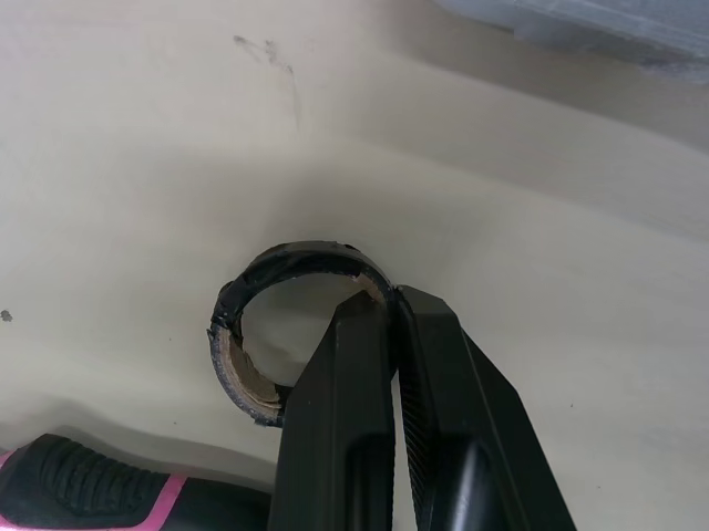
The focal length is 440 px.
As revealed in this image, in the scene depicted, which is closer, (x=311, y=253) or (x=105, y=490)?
(x=311, y=253)

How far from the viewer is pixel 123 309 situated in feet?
0.372

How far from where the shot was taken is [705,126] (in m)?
0.092

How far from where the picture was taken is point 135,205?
4.18 inches

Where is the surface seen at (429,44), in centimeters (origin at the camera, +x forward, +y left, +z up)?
(9.1, -1.6, 4.7)

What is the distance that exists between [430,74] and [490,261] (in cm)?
4.5

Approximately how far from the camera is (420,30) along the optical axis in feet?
0.297

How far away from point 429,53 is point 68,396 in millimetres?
130

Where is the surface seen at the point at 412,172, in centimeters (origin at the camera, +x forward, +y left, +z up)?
(10.0, -1.3, 2.2)

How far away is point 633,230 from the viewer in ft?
0.334

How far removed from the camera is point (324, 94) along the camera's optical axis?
97 mm

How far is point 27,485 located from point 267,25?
136mm

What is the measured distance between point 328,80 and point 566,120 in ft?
0.174

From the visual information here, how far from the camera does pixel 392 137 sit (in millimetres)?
99

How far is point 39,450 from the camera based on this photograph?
0.396 ft

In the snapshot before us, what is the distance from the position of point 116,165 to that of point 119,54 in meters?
0.025

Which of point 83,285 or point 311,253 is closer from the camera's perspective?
point 311,253

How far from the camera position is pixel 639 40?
74mm

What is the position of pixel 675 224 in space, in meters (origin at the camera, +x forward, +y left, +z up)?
(0.101, -0.075, 0.010)

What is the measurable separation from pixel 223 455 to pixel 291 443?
70 mm
